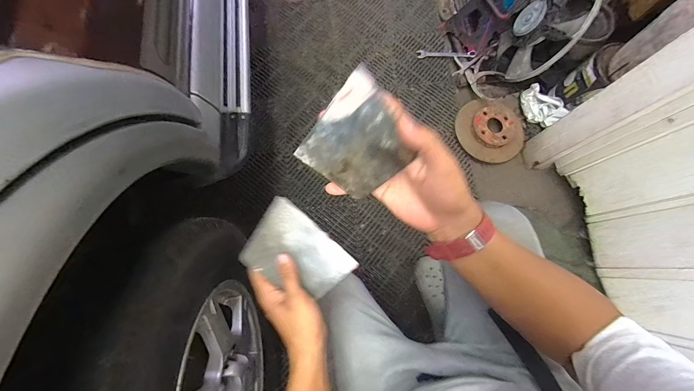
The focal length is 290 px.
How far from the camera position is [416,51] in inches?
41.62

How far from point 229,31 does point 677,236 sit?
113.2 centimetres

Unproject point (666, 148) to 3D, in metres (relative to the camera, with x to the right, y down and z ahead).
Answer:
(0.659, -0.097, 0.602)

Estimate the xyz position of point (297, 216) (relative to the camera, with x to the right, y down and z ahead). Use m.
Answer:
(-0.072, 0.031, 0.422)

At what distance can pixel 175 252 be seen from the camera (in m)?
0.412

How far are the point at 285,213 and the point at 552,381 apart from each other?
46.4cm

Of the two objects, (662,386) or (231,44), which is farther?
(231,44)

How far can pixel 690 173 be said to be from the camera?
0.607 metres

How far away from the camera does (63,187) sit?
0.201 metres

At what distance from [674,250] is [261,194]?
1051mm

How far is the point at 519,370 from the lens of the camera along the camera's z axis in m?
0.434

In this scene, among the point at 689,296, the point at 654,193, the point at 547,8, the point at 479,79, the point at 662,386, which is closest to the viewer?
the point at 662,386

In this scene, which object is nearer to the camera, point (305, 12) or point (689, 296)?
point (689, 296)

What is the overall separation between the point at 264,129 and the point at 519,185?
0.850 m

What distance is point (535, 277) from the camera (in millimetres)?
311

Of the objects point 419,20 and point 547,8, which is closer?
point 547,8

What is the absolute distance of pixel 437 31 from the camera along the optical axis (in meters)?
1.065

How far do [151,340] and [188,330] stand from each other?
0.088 metres

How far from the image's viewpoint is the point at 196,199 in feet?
2.720

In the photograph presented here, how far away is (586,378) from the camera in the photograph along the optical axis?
0.294 m

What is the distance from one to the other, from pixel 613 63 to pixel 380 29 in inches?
28.16

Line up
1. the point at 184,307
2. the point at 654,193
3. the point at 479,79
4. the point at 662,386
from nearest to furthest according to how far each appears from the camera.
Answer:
the point at 662,386 → the point at 184,307 → the point at 654,193 → the point at 479,79

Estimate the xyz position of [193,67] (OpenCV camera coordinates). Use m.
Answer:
(-0.280, -0.233, 0.533)
